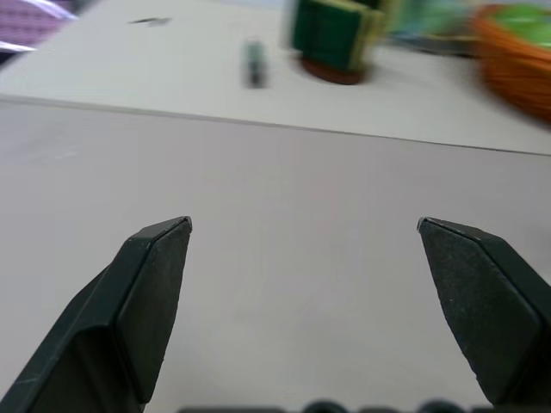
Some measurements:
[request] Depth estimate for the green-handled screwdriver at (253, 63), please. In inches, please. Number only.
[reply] 15.9
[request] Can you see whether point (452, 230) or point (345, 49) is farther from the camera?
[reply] point (345, 49)
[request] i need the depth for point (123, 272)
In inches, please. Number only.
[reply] 2.6
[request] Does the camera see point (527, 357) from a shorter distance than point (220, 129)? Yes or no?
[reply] yes
